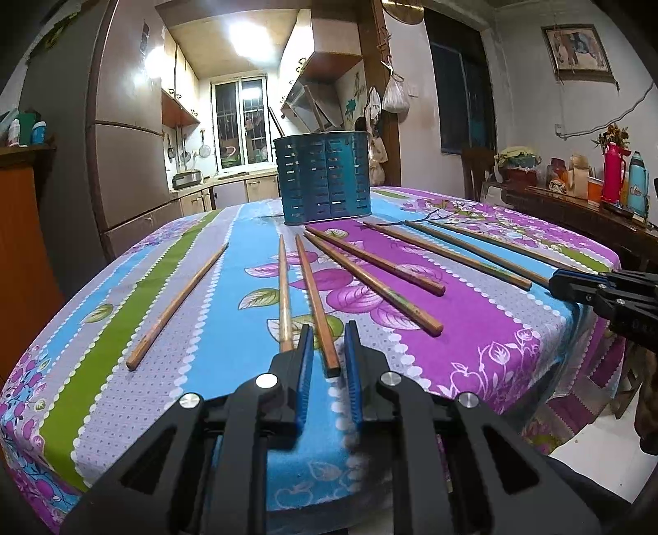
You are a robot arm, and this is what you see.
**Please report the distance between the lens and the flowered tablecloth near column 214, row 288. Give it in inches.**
Roughly 7.9 in.

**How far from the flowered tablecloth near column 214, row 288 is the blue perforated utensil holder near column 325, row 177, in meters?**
Roughly 0.241 m.

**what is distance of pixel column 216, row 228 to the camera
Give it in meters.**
Roughly 0.413 m.

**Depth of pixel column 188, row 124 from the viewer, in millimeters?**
Roughly 2488 mm.

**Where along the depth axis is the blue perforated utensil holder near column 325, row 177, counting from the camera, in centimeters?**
Roughly 36.0 cm.

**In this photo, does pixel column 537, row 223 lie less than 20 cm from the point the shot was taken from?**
No.

